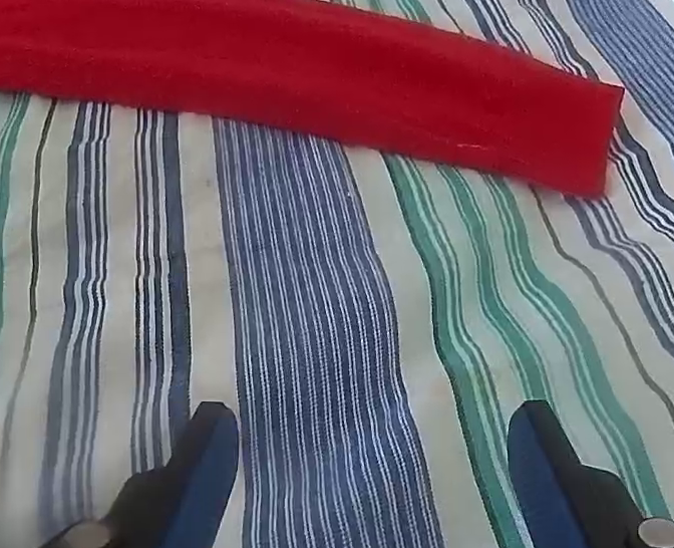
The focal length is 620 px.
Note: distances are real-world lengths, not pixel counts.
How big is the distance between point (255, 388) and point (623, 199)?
0.16m

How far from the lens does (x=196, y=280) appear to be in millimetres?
200

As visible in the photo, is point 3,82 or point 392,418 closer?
point 392,418

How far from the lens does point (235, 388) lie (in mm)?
175

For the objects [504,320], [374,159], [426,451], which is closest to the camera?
[426,451]

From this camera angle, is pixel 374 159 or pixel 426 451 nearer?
pixel 426 451

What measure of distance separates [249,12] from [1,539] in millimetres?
231

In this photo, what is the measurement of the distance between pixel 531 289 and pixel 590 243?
36mm

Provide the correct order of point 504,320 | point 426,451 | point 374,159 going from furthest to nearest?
point 374,159 → point 504,320 → point 426,451

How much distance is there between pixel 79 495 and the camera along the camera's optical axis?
0.15 metres

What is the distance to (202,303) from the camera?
195 mm

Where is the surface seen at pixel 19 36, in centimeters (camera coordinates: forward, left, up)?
(25.3, 15.4, 11.2)

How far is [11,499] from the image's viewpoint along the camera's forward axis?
0.482 ft

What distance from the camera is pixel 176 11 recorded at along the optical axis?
0.26 metres

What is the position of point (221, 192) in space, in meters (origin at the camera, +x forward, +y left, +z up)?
(0.222, 0.042, 0.030)

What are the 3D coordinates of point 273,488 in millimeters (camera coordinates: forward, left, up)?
(155, 17, -56)

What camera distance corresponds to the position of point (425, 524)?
0.15 meters

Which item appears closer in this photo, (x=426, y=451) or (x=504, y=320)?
(x=426, y=451)

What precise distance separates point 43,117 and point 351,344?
0.547ft

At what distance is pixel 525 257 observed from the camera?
217mm

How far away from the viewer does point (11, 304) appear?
19.2 cm

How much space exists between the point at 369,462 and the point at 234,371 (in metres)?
0.05

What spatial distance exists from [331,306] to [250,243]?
38 mm
